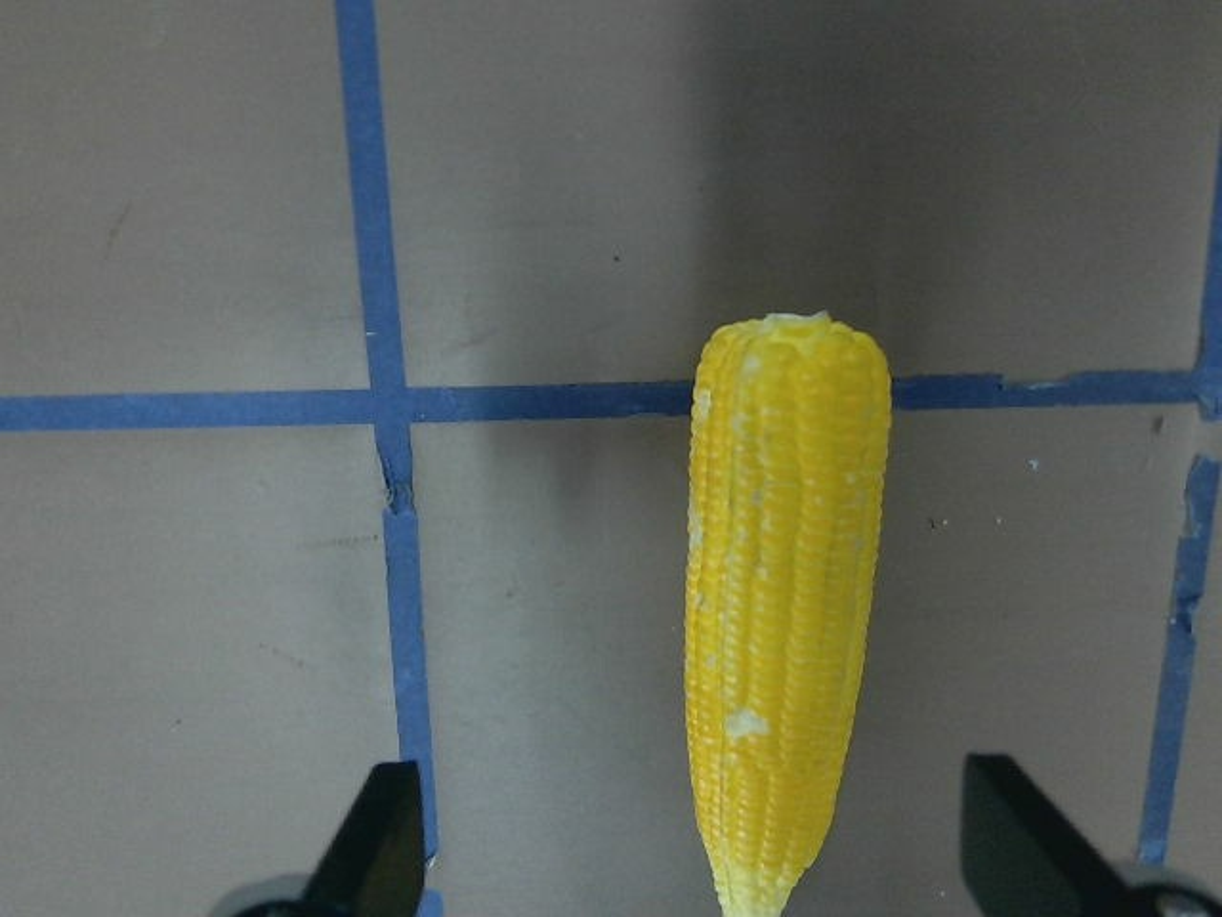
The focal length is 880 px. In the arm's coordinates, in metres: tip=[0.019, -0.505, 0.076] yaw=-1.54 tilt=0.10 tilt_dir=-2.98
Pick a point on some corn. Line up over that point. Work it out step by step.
Corn: at (791, 400)
Going straight down, the gripper lands at: (656, 603)
Gap right in the image ≈ 0.025 m
Gap up in the image ≈ 0.064 m
Image right, in the arm's axes = (cos(yaw), sin(yaw)) = (cos(-1.54), sin(-1.54)) = (0.031, -1.000)
Image up, in the arm's axes = (-sin(yaw), cos(yaw)) = (1.000, 0.031)
Move = gap right × image right + gap up × image up = 0.025 × (0.031, -1.000) + 0.064 × (1.000, 0.031) = (0.065, -0.023) m
Goal = tip + move = (0.019, -0.505) + (0.065, -0.023) = (0.084, -0.528) m
Distance to move = √(0.065² + (-0.023)²) = 0.069 m
Lined up already (within 0.02 m)? 0.069 ≥ 0.02, so no
